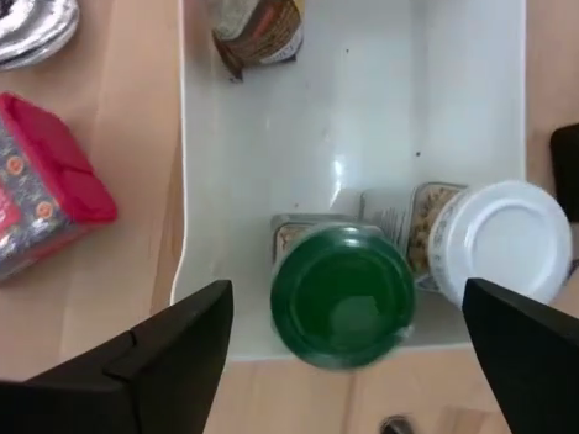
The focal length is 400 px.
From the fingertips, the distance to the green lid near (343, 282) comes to 0.8 cm.
